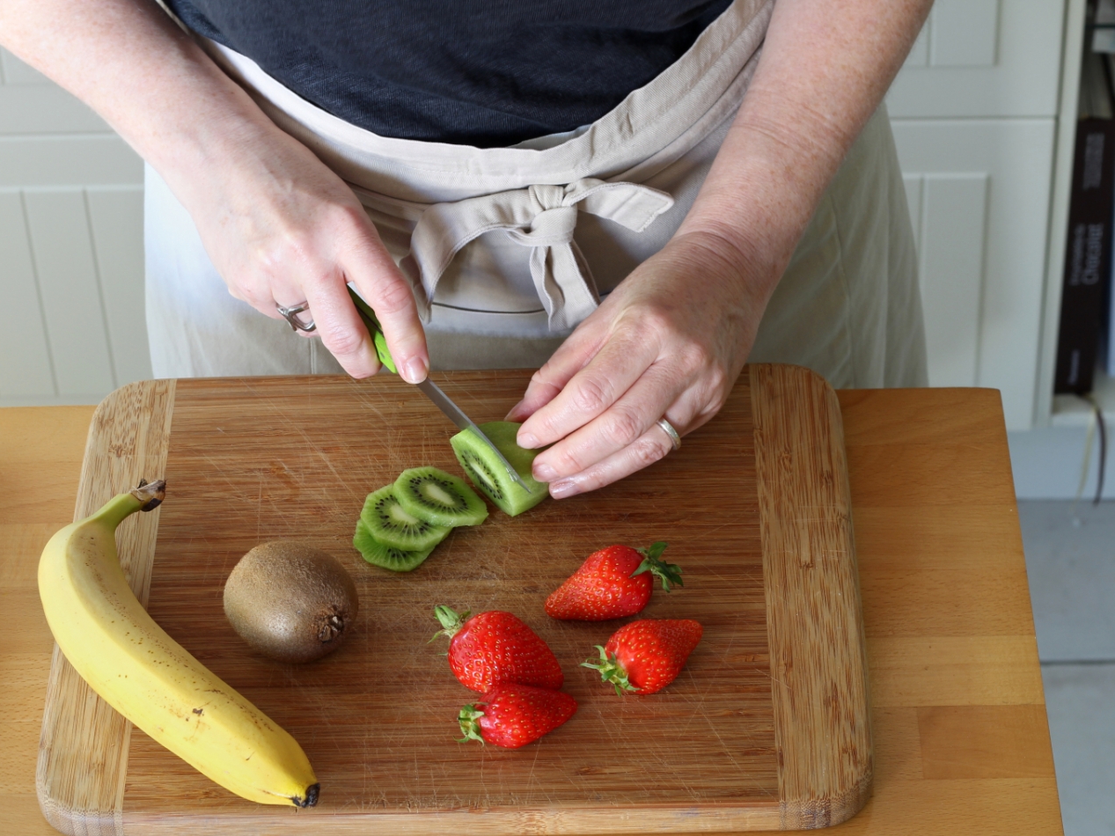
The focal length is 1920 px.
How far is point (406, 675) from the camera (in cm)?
86.2
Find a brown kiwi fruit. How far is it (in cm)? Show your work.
Location: (290, 601)
Edge pixels: (227, 580), (352, 622)
Apparent size = sqrt((352 - 227)^2 + (622 - 580)^2) = 132 px
Physical size ≈ 5.9 cm
Distance = focal length * physical size / apparent size = 1920 * 5.9 / 132 = 85.8 cm
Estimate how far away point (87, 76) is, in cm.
97.0
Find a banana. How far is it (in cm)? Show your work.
Location: (159, 665)
Edge pixels: (51, 539), (294, 805)
Apparent size = sqrt((294 - 51)^2 + (805 - 539)^2) = 360 px
Physical size ≈ 15.5 cm
Distance = focal length * physical size / apparent size = 1920 * 15.5 / 360 = 82.7 cm
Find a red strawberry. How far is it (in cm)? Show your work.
Location: (497, 651)
Edge pixels: (436, 620), (563, 678)
Apparent size = sqrt((563 - 436)^2 + (678 - 620)^2) = 140 px
Physical size ≈ 6.1 cm
Distance = focal length * physical size / apparent size = 1920 * 6.1 / 140 = 83.7 cm
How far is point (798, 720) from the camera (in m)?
0.841
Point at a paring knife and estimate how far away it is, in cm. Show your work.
Location: (428, 387)
Edge pixels: (346, 284), (531, 490)
Apparent size = sqrt((531 - 346)^2 + (490 - 284)^2) = 277 px
Physical size ≈ 13.6 cm
Distance = focal length * physical size / apparent size = 1920 * 13.6 / 277 = 94.3 cm
